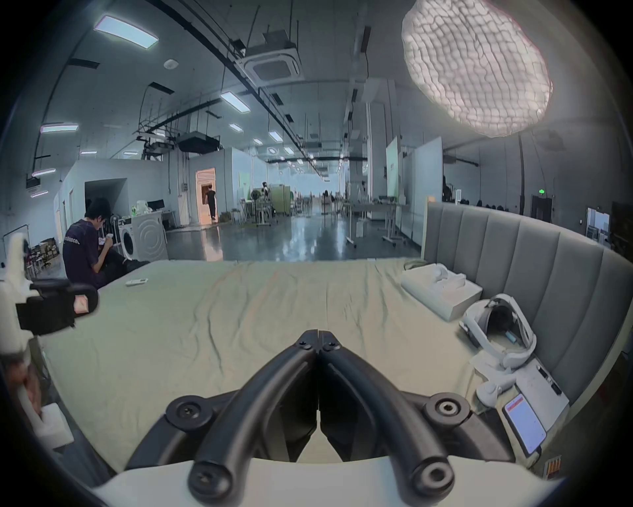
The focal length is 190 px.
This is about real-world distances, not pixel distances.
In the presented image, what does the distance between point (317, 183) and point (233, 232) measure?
12.231ft

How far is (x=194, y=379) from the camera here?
30.8 centimetres

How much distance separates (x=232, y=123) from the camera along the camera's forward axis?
5.890 m

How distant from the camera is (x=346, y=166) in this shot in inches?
264.24

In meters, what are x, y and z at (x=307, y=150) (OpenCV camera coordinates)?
(-0.352, -4.209, 6.952)

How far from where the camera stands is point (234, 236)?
4457 millimetres

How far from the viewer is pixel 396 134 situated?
5.099 metres

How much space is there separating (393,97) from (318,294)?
726.2 cm

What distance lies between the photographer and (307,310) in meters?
0.613

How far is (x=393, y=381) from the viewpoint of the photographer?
32.8 centimetres

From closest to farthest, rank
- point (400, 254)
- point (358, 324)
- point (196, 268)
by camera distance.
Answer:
1. point (358, 324)
2. point (196, 268)
3. point (400, 254)

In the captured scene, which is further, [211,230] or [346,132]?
[346,132]

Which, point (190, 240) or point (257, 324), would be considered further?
point (190, 240)

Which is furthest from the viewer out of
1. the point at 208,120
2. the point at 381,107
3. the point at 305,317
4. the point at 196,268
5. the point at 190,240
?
the point at 208,120

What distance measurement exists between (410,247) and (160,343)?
141.58 inches

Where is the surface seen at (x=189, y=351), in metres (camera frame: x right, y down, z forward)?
(-0.346, 0.266, 0.388)

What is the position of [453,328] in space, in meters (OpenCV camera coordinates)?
(0.422, 0.232, 0.450)

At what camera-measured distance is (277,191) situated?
6717mm

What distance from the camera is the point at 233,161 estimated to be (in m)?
6.305

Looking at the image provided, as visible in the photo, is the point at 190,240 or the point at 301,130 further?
the point at 301,130

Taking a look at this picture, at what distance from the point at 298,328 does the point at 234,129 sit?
835.0 centimetres

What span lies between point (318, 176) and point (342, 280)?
22.161 feet

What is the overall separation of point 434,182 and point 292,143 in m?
6.368
